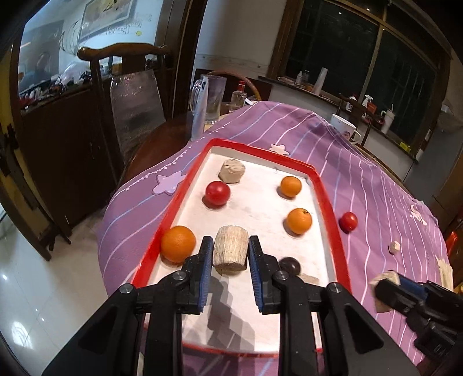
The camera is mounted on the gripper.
### Placing cropped thumbnails of the white mug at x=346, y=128 and the red tomato at x=217, y=191 side by side in their original left-to-right order, which would be at the left end, the red tomato at x=217, y=191 or the white mug?
[A] the red tomato
[B] the white mug
[A] the red tomato

### With only rightward moves allowed in the camera's view, which of the red tomato at x=217, y=191 or the white mug should be moved to close the gap between them?
[A] the white mug
[B] the red tomato
[B] the red tomato

### If the two were slid sideways, each keeping its distance from the camera, until they overlapped in the picture, which of the red tomato at x=217, y=191 or the pale chunk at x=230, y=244 would be partly hidden?
[A] the red tomato
[B] the pale chunk
[A] the red tomato

### In a Cartesian frame with y pointing up over the image, would subtracting the y of the red tomato at x=217, y=191 from the y of the white mug give a positive or negative number?
[A] negative
[B] positive
[B] positive

### Suppose a cable pulls the white mug and the red tomato at x=217, y=191 toward the lens at the same speed. Does the red tomato at x=217, y=191 arrive first?
[A] yes
[B] no
[A] yes

